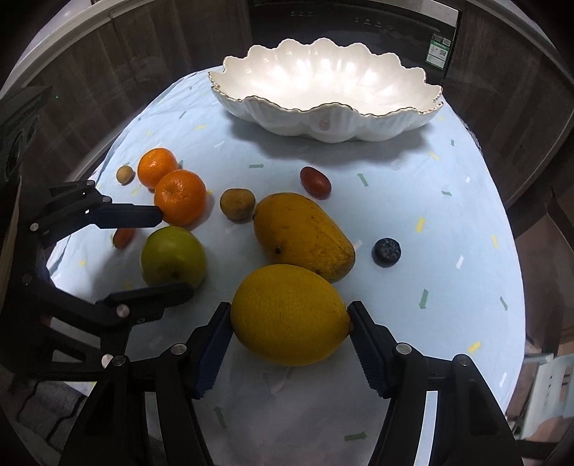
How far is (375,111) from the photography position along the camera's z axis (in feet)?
0.759

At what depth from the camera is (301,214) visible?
136mm

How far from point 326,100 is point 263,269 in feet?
0.839

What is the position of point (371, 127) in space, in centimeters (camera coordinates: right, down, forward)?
(6.8, -10.1, 15.7)

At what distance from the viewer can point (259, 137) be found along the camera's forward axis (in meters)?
0.222

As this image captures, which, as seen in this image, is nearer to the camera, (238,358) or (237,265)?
(238,358)

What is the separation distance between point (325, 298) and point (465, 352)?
131 millimetres

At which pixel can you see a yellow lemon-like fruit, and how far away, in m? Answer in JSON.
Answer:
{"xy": [288, 315], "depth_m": 0.090}

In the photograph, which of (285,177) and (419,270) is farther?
(285,177)

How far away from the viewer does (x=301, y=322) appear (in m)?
0.089

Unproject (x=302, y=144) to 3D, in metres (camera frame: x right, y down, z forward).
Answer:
(0.013, -0.108, 0.214)

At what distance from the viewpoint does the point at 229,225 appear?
17.4cm

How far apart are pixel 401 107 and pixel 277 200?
0.232 m

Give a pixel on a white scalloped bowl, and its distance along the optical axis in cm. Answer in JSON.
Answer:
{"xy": [323, 121], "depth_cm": 15.2}

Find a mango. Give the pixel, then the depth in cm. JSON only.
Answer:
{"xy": [303, 236], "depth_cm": 13.1}

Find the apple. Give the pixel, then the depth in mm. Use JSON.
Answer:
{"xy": [173, 256], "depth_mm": 121}

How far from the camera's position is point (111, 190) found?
204 mm

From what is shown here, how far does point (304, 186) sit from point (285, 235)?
0.071m

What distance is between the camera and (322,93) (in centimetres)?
25.6

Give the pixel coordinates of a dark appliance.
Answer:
(358,21)

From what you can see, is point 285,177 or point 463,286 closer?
point 463,286

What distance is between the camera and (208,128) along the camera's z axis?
0.237 m
